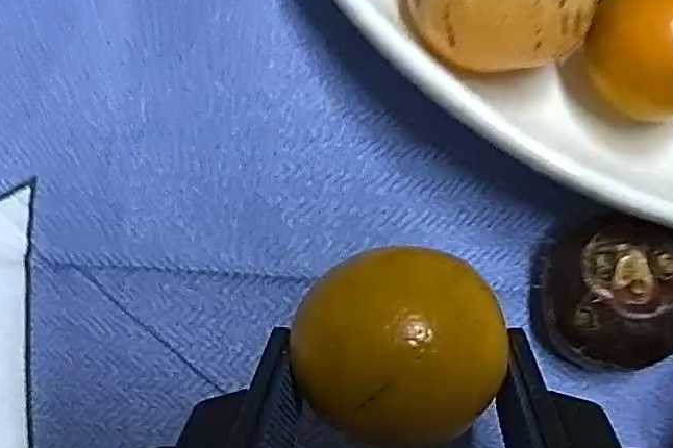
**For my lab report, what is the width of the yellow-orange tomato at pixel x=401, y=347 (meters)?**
Approximately 0.035 meters

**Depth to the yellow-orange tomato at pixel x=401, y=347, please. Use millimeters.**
Approximately 95 millimeters

